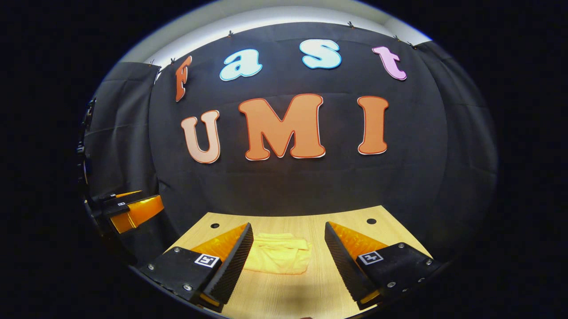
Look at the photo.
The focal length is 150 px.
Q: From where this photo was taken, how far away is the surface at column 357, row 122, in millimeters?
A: 550 mm
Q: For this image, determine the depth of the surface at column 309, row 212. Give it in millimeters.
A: 729 mm
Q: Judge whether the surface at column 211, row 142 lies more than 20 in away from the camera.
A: yes
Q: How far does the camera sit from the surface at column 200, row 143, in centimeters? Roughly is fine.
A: 69 cm
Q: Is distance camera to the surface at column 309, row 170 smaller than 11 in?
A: no
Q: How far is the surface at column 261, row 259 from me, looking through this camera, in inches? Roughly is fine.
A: 16 in
